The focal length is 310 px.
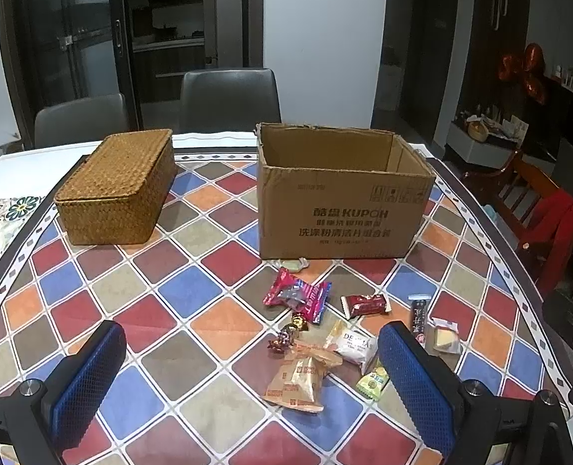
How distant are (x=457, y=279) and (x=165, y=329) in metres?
0.438

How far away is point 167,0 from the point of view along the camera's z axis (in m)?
2.647

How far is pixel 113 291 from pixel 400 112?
12.551 feet

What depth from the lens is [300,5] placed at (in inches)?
44.96

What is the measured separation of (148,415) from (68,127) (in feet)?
3.124

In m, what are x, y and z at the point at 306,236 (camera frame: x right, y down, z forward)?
(0.027, 0.006, 0.413)

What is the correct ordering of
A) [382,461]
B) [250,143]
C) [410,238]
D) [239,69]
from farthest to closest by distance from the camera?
[239,69] → [250,143] → [410,238] → [382,461]

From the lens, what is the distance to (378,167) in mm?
513

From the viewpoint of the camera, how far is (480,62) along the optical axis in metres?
1.919

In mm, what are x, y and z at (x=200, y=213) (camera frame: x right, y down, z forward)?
(-148, -34, 516)

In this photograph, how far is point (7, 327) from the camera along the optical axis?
28.8 centimetres

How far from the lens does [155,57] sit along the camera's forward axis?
9.236 ft

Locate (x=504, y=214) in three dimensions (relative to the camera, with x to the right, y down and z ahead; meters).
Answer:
(0.726, -0.059, 0.825)

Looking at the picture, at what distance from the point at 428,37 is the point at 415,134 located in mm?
1128

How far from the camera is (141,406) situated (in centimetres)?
25.9

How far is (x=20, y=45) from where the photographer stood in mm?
1071

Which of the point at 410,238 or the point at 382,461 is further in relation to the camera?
the point at 410,238

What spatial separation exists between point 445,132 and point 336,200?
106.43 inches

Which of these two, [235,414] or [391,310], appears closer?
[235,414]

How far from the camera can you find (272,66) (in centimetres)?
134.1

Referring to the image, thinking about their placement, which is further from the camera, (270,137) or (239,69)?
(239,69)

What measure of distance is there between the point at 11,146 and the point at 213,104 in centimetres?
143.2

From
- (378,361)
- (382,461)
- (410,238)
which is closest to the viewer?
(382,461)
